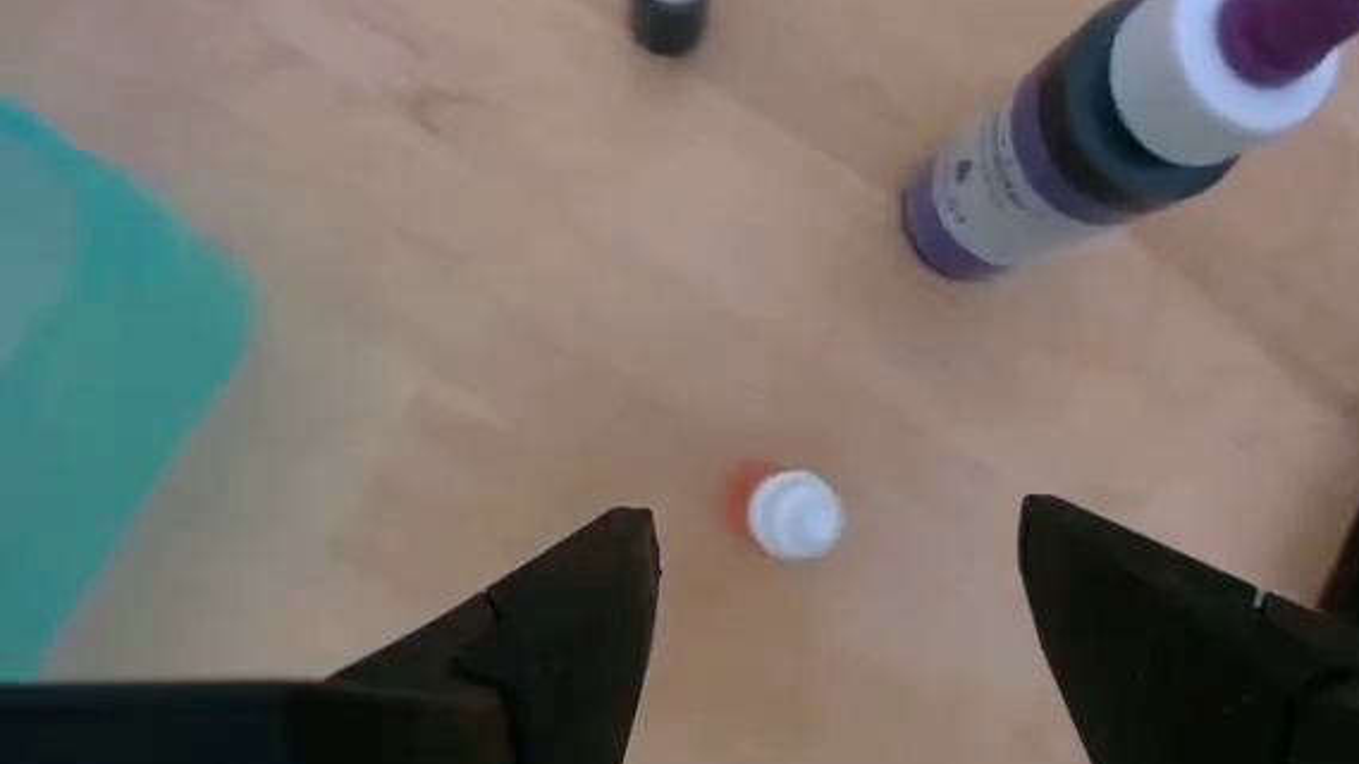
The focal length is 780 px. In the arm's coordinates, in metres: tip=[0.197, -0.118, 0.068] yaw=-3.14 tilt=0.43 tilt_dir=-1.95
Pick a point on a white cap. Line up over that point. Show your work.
White cap: pixel (789, 514)
Going straight down, the gripper lands at: (765, 490)
Error right in the picture ≈ 0.004 m
Error up in the picture ≈ -0.005 m
Picture right, in the arm's axes = (cos(yaw), sin(yaw)) = (cos(-3.14), sin(-3.14)) = (-1.000, -0.002)
Picture up, in the arm's axes = (-sin(yaw), cos(yaw)) = (0.002, -1.000)
Move = error right × picture right + error up × picture up = 0.004 × (-1.000, -0.002) + (-0.005) × (0.002, -1.000) = (-0.004, 0.005) m
Target = tip + move = (0.197, -0.118) + (-0.004, 0.005) = (0.193, -0.113) m
Distance to move = √((-0.004)² + 0.005²) = 0.006 m
Lined up before moving (within 0.02 m)? 0.006 < 0.02, so yes
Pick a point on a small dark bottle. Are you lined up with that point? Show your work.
Small dark bottle: pixel (672, 3)
Going straight down, the gripper lands at: (765, 490)
Error right in the picture ≈ -0.022 m
Error up in the picture ≈ 0.105 m
Picture right, in the arm's axes = (cos(yaw), sin(yaw)) = (cos(-3.14), sin(-3.14)) = (-1.000, -0.002)
Picture up, in the arm's axes = (-sin(yaw), cos(yaw)) = (0.002, -1.000)
Move = error right × picture right + error up × picture up = -0.022 × (-1.000, -0.002) + 0.105 × (0.002, -1.000) = (0.022, -0.105) m
Target = tip + move = (0.197, -0.118) + (0.022, -0.105) = (0.219, -0.223) m
Distance to move = √(0.022² + (-0.105)²) = 0.107 m
Lined up (within 0.02 m)? 0.107 ≥ 0.02, so no
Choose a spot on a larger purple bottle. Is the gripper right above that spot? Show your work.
Larger purple bottle: pixel (1123, 115)
Going straight down, the gripper lands at: (765, 490)
Error right in the picture ≈ 0.043 m
Error up in the picture ≈ 0.061 m
Picture right, in the arm's axes = (cos(yaw), sin(yaw)) = (cos(-3.14), sin(-3.14)) = (-1.000, -0.002)
Picture up, in the arm's axes = (-sin(yaw), cos(yaw)) = (0.002, -1.000)
Move = error right × picture right + error up × picture up = 0.043 × (-1.000, -0.002) + 0.061 × (0.002, -1.000) = (-0.043, -0.061) m
Target = tip + move = (0.197, -0.118) + (-0.043, -0.061) = (0.154, -0.179) m
Distance to move = √((-0.043)² + (-0.061)²) = 0.075 m
Lined up (within 0.02 m)? 0.075 ≥ 0.02, so no
